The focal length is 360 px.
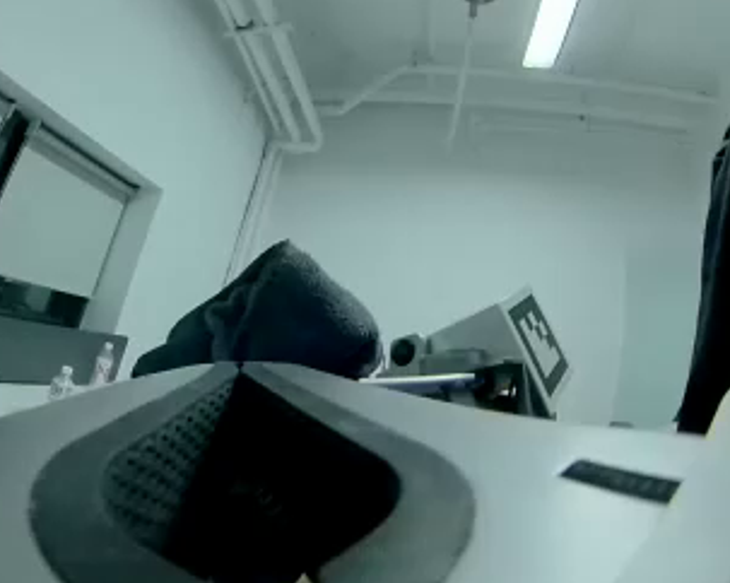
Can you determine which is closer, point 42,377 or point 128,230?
point 42,377

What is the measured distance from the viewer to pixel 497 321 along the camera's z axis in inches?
8.06

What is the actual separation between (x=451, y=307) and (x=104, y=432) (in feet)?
7.703

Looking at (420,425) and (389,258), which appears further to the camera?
(389,258)

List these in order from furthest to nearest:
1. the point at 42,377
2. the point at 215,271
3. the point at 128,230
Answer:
1. the point at 215,271
2. the point at 128,230
3. the point at 42,377

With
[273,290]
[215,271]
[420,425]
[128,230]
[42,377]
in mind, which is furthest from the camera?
[215,271]

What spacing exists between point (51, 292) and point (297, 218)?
162.2cm

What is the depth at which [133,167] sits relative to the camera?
1227 millimetres

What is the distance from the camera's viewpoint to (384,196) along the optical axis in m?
2.435

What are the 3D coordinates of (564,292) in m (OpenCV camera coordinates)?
(1.221, 0.049, 2.305)

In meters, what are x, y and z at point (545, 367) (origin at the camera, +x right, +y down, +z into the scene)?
(0.100, 0.044, 0.212)

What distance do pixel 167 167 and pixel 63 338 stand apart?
91.2 centimetres

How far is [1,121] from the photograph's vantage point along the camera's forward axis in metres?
0.677

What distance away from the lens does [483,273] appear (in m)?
2.353

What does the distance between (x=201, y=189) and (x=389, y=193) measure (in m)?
1.251

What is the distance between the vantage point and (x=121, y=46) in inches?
37.28

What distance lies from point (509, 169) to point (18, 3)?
2741 mm

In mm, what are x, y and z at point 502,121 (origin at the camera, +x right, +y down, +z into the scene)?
(1030, -1125, 2469)

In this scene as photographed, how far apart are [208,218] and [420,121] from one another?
1.644m

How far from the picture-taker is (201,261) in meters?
1.912

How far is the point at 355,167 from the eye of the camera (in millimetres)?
2468

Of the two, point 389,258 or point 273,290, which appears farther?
point 389,258

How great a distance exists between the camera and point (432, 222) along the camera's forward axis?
94.63 inches
